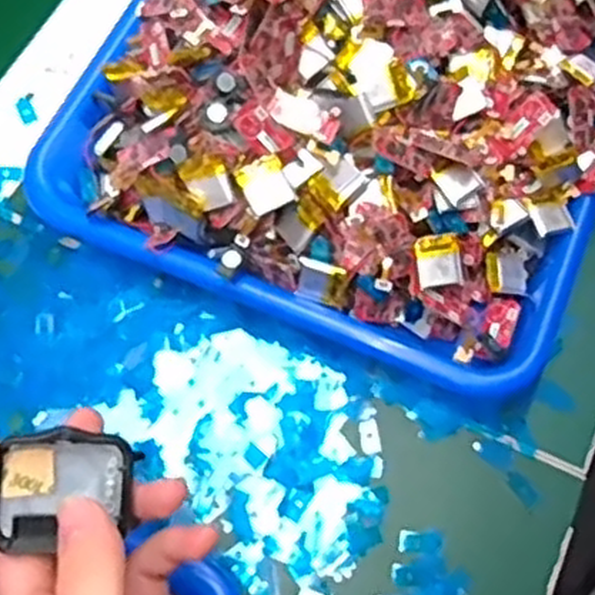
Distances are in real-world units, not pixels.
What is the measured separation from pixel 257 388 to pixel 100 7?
22.3 centimetres

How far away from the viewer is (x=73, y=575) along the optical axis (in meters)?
0.237

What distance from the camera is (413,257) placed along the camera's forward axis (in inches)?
13.27

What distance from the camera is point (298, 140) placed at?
0.333 metres

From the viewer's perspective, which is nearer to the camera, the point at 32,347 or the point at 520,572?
the point at 520,572

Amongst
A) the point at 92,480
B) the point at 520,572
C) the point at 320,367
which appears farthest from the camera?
the point at 320,367

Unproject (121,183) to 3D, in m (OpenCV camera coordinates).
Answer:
(-0.074, -0.049, 0.352)

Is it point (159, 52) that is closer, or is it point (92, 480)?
point (92, 480)

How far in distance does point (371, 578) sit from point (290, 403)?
0.083 meters

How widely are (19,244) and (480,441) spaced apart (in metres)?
0.234

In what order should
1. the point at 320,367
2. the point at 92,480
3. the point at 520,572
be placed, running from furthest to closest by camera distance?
the point at 320,367, the point at 520,572, the point at 92,480

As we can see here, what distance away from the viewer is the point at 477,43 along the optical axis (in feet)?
1.178

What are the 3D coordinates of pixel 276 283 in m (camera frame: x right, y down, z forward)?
(-0.009, -0.006, 0.352)

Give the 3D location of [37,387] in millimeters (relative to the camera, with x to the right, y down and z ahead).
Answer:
(-113, 39, 367)

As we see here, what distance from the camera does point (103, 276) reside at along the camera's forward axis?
0.385 metres

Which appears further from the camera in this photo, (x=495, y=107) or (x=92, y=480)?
(x=495, y=107)

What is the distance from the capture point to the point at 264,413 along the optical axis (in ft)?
1.184

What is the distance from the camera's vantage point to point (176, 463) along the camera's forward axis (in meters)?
0.355

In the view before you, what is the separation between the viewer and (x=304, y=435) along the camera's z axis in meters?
0.356

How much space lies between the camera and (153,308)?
37.9 centimetres

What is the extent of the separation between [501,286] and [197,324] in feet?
0.460

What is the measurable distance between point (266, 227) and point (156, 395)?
0.089 meters

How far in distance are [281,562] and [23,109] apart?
0.839 ft
